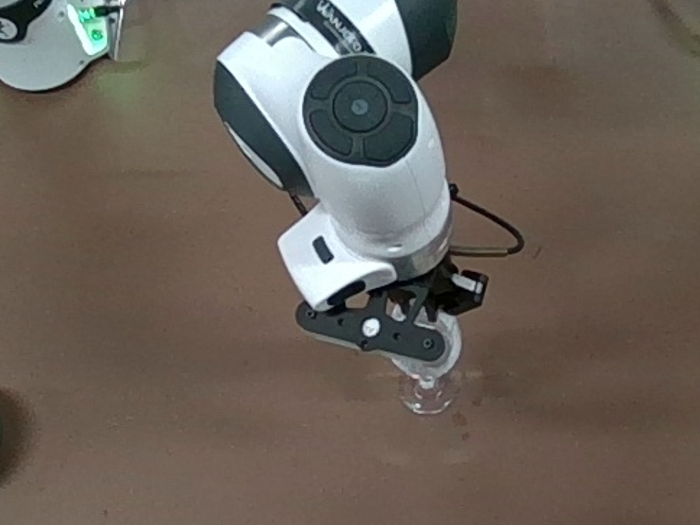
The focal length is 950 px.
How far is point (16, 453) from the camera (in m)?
1.120
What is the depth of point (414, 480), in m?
1.098
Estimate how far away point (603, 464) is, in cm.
110.2
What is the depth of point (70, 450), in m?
1.120
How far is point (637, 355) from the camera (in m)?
1.146
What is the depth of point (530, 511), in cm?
108.1
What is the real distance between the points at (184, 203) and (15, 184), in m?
0.230
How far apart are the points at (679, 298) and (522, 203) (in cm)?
23.2
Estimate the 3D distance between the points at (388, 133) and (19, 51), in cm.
88.8
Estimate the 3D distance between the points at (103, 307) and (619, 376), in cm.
64.1
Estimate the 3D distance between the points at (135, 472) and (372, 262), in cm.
55.8
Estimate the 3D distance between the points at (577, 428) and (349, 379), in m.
0.277
